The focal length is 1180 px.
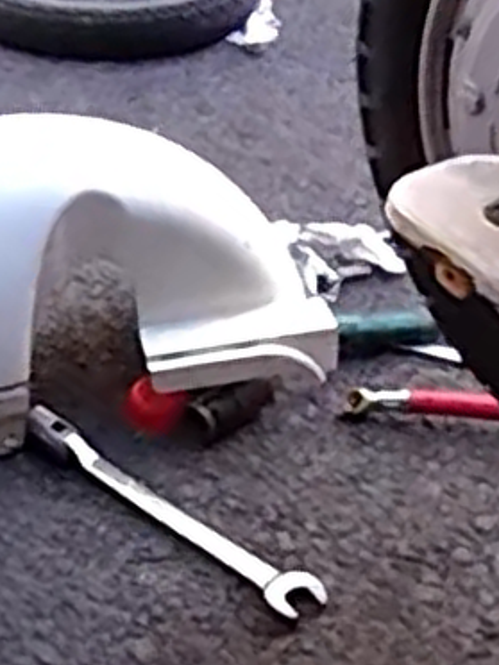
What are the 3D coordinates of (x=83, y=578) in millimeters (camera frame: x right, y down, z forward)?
(-96, 141, 687)

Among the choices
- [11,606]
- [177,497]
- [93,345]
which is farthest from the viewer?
[93,345]

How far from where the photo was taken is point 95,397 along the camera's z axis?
2.686 ft

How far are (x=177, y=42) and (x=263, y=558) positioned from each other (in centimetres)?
76.6

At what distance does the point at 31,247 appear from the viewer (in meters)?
0.723

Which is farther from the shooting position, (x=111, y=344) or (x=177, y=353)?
(x=111, y=344)

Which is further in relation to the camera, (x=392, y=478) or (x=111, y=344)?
(x=111, y=344)

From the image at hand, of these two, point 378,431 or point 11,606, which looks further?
point 378,431

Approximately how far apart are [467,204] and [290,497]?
0.354 metres

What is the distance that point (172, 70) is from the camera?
50.45 inches

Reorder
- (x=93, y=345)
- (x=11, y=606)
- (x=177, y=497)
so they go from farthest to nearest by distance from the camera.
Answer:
(x=93, y=345)
(x=177, y=497)
(x=11, y=606)

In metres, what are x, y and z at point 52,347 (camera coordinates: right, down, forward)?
(-0.144, 0.011, 0.858)

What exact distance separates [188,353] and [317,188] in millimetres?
352

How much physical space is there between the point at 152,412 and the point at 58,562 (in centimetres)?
13.7

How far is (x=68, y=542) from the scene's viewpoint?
2.321 feet

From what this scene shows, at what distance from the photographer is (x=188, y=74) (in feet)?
4.173

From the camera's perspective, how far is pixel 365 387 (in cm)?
82.4

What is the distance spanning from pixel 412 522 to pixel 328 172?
43.2cm

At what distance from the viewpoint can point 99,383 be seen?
82.9 centimetres

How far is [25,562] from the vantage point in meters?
0.692

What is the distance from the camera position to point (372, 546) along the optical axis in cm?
72.2

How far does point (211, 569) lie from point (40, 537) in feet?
0.344

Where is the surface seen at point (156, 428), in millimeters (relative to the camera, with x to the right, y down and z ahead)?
(-62, 63, 787)
